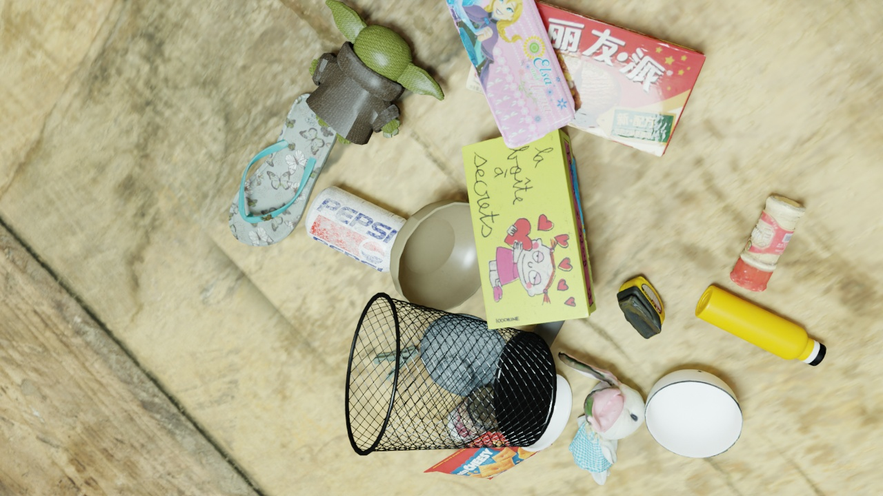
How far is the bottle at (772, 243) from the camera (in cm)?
71.8
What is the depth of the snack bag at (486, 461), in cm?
91.5
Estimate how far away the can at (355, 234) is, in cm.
85.5
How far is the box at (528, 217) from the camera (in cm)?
74.4
